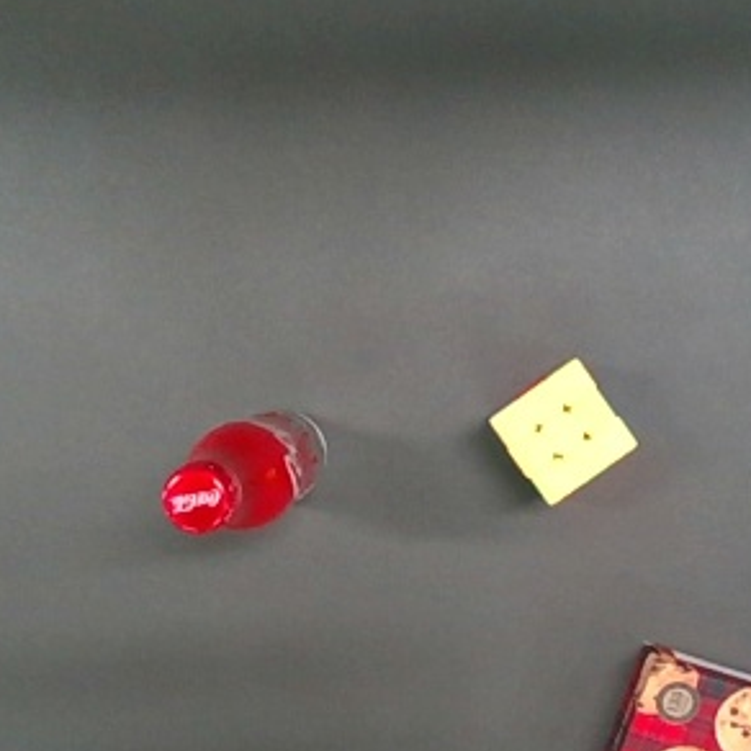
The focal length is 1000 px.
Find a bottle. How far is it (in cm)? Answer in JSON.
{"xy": [250, 466], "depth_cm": 42.7}
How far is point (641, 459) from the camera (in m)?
0.570
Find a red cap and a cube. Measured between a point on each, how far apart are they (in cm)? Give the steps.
Red cap: pixel (199, 497), depth ≈ 39.4 cm
Cube: pixel (564, 435), depth ≈ 51.4 cm
Gap in the image plane ≈ 16.4 cm
Depth gap = 51.4 - 39.4 = 12.0 cm
Straight-line distance = √(gap in the image plane² + depth gap²) = √(16.4² + 12.0²) = 20.3 cm
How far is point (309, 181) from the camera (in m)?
0.550
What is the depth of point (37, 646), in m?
0.600
